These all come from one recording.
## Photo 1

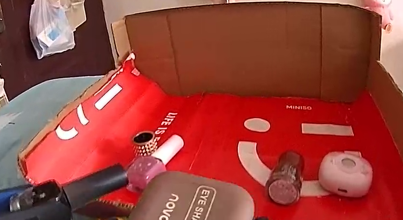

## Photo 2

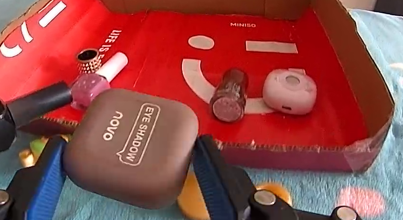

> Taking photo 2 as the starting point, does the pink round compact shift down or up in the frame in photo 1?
Down
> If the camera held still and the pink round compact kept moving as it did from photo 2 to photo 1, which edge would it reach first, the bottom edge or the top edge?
The bottom edge
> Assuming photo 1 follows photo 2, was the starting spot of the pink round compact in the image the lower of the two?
No
